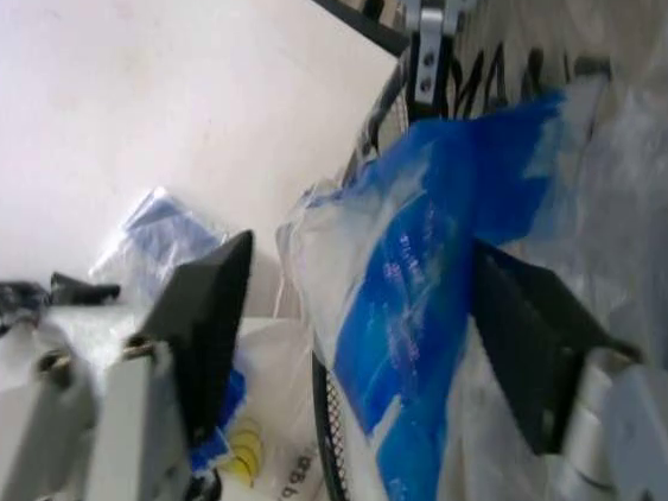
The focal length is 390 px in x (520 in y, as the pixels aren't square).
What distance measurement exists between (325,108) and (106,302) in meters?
0.373

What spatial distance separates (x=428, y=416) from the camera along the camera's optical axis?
12.2 centimetres

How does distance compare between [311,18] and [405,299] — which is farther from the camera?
[311,18]

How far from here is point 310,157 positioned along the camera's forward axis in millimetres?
565

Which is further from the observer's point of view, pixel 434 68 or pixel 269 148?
pixel 269 148

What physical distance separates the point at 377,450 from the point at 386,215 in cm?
5.8

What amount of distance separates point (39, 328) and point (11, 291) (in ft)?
0.124

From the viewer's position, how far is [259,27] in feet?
1.961

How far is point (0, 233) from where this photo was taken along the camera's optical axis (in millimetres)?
376

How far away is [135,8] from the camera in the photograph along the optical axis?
51.8 centimetres

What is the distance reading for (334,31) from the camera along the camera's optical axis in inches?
26.11

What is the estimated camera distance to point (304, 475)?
0.395m

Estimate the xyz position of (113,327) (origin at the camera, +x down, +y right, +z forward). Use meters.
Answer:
(0.050, -0.193, 0.331)

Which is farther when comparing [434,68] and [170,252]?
[170,252]

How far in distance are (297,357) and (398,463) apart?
0.816ft

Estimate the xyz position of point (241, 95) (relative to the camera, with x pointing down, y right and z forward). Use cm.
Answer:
(-16.4, -13.1, 54.7)

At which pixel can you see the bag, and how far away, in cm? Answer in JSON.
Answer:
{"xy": [420, 315], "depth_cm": 12.0}

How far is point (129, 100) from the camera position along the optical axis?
47.5 cm
